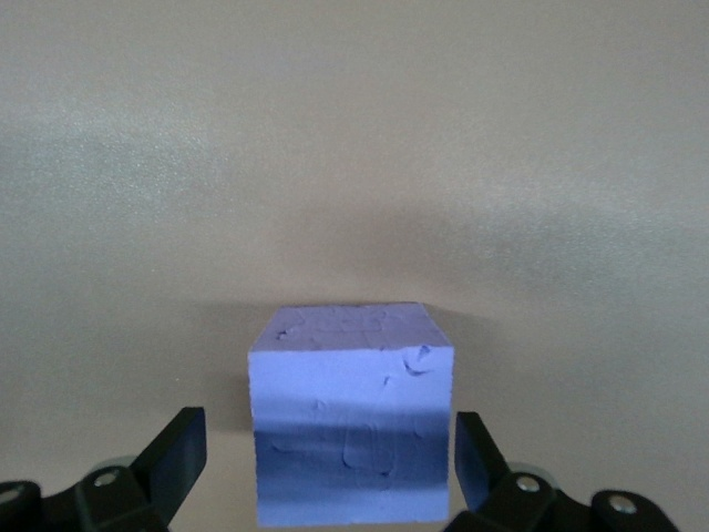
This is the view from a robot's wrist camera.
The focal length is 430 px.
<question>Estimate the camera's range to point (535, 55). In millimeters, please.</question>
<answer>175</answer>
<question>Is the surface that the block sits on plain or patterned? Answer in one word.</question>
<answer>Plain</answer>
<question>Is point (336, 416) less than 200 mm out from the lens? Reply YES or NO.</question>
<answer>YES</answer>
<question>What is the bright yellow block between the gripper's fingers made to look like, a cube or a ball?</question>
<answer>It looks like a cube, but it is bluish purple rather than yellow.</answer>
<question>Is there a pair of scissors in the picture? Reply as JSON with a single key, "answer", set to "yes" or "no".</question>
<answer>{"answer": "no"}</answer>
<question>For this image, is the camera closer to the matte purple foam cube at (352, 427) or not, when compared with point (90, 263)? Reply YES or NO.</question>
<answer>YES</answer>
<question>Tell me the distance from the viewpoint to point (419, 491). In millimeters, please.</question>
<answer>137</answer>
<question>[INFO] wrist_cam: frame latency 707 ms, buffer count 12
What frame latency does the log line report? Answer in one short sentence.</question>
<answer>The log line reports a frame latency of 707 ms.</answer>
